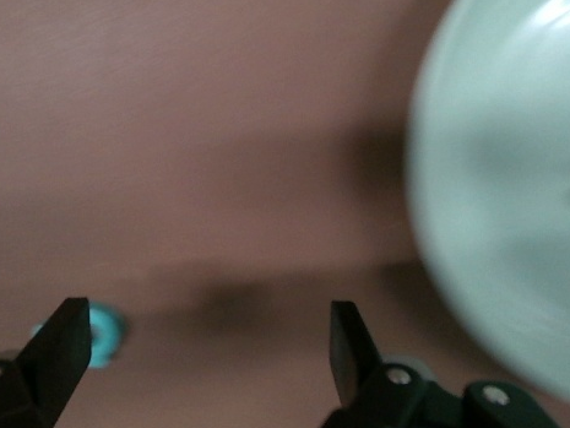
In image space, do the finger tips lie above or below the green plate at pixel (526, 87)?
below
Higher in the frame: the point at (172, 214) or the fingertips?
the point at (172, 214)
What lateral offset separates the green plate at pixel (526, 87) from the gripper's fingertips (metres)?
right by 0.12 metres
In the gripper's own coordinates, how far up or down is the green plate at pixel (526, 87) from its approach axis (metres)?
up by 0.08 metres
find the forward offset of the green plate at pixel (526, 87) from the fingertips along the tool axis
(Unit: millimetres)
about 22 millimetres
